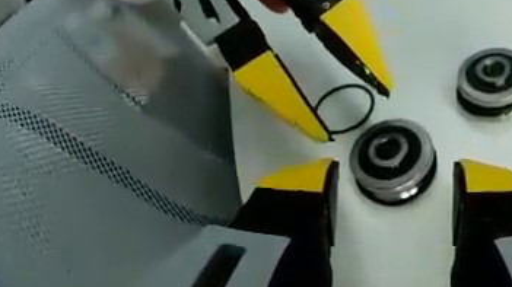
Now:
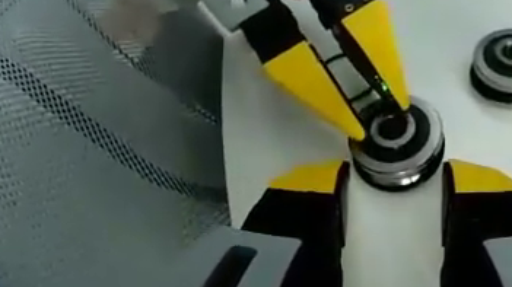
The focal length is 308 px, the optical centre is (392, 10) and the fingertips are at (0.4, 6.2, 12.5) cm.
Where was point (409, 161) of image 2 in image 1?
[405, 176]
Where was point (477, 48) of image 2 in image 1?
[461, 70]
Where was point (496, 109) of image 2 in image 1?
[483, 123]
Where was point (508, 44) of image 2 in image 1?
[488, 63]
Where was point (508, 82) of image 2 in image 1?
[490, 98]
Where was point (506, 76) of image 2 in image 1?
[488, 92]
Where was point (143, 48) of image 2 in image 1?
[149, 91]
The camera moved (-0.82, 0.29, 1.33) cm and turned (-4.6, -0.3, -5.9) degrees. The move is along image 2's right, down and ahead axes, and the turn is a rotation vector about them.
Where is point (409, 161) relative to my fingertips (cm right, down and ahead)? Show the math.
Match in image 1: (405, 176)
Lens distortion: too large to triangulate
Depth ≈ 11.2 cm
Right of the camera ≈ 0.7 cm
Down from the camera ≈ 6.0 cm
From the fingertips = (right, down, depth) − fingertips = (0.7, 6.0, 11.2) − (0.4, 6.2, 12.5) = (0.3, -0.2, -1.3) cm
Between the fingers? yes
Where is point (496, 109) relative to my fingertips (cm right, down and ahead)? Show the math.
Match in image 1: (483, 123)
Lens distortion: significant, but it mostly cancels in the depth
Corrected for the turn = (483, 123) rotated by (4.6, 0.3, 5.9) degrees = (472, 104)
Shift in x = 472 − 496 = -24 px
Pixels from centre = 472 − 392 = 80 px
Depth = (focal length × move right − pixels from centre × move ahead) ÷ shift = (308 × (-0.82) − 80 × 1.33) ÷ (-24) = (-252.56 − 106.4) ÷ (-24) = -358.96 ÷ (-24) = 15.0 cm
Right of the camera ≈ 5.5 cm
Down from the camera ≈ 5.3 cm
From the fingertips = (right, down, depth) − fingertips = (5.5, 5.3, 15.0) − (0.4, 6.2, 12.5) = (5.1, -0.9, 2.5) cm
Between the fingers? no
